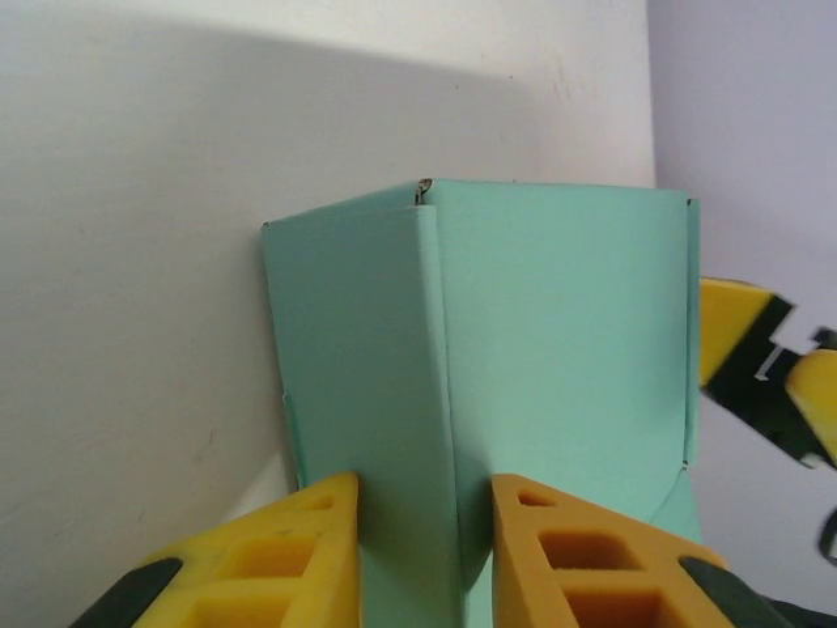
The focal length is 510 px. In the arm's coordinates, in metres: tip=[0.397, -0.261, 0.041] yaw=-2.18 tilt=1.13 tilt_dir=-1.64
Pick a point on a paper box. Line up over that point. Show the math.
Paper box: at (523, 340)
Going straight down, the gripper lands at: (299, 479)
Gap right in the picture ≈ 0.010 m
Gap up in the picture ≈ 0.029 m
Picture right, in the arm's axes = (cos(yaw), sin(yaw)) = (cos(-2.18), sin(-2.18)) = (-0.572, -0.820)
Picture up, in the arm's axes = (-sin(yaw), cos(yaw)) = (0.820, -0.572)
Move = gap right × picture right + gap up × picture up = 0.010 × (-0.572, -0.820) + 0.029 × (0.820, -0.572) = (0.018, -0.025) m
New position = tip + move = (0.397, -0.261) + (0.018, -0.025) = (0.415, -0.286) m
Distance to move = √(0.018² + (-0.025)²) = 0.031 m
Lined up before moving (within 0.02 m)? 0.031 ≥ 0.02, so no
